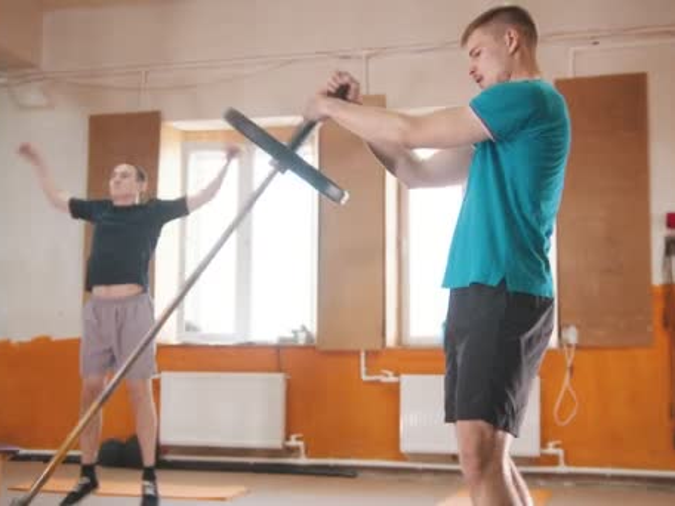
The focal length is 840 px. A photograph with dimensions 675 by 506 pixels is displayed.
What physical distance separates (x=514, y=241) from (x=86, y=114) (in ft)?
14.6

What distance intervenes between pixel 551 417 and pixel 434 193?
1529 millimetres

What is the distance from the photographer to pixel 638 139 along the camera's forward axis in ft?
15.2

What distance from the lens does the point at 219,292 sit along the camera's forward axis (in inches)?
218

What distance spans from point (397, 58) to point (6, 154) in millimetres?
2759

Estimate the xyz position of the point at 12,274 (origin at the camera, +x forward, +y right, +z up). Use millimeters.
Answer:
(5609, -2180, -144)

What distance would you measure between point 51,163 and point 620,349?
3.79 m

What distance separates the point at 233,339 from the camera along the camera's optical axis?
5.47 metres

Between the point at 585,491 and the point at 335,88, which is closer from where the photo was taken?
the point at 335,88

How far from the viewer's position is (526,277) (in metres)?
1.75

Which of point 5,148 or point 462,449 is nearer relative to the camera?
point 462,449

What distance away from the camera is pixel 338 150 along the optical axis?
5055 mm

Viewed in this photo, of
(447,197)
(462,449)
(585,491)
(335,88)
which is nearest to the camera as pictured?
(462,449)

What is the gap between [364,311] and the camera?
194 inches

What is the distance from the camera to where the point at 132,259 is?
12.4ft

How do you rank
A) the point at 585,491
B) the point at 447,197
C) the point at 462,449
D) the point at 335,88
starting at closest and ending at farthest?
the point at 462,449 < the point at 335,88 < the point at 585,491 < the point at 447,197

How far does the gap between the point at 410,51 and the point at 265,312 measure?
189 cm

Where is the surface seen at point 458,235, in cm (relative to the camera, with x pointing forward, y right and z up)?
(185, 27, 4)

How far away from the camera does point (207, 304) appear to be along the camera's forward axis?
5.56 m

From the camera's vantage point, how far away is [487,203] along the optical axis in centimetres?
180

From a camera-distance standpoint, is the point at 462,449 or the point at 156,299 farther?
the point at 156,299

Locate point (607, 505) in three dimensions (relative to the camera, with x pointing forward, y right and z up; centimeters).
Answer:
(403, 130, -122)

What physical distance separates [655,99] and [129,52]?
10.9 ft
